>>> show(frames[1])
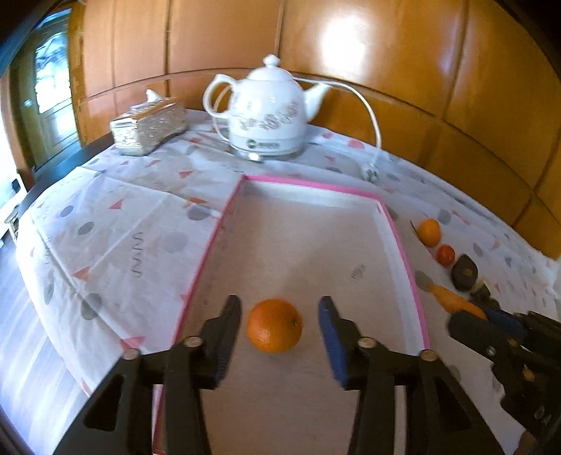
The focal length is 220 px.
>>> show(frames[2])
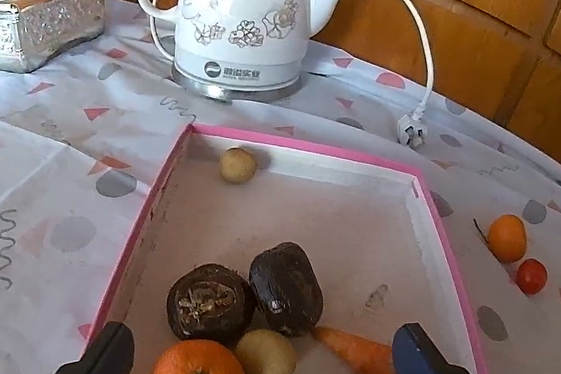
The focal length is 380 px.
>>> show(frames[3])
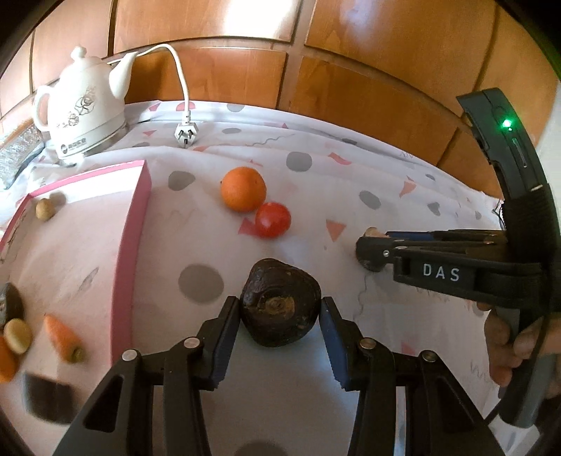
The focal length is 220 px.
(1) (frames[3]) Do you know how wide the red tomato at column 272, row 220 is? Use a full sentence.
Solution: In reality, the red tomato at column 272, row 220 is 2.8 cm wide.
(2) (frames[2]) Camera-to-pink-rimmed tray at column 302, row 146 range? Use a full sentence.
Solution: The depth at the pink-rimmed tray at column 302, row 146 is 27.7 cm.
